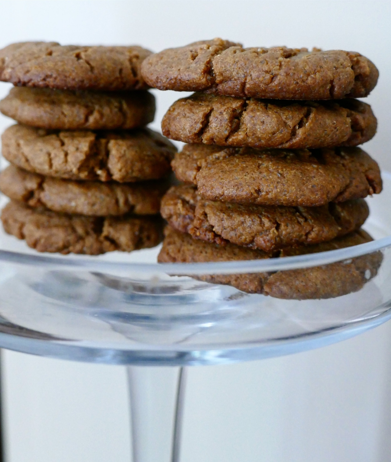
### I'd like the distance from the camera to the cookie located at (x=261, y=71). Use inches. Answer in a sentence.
I'd say 9.0 in.

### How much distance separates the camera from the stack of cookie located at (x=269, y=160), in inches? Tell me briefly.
Approximately 9.5 in.

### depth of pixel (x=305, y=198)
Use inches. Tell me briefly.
9.3 in.

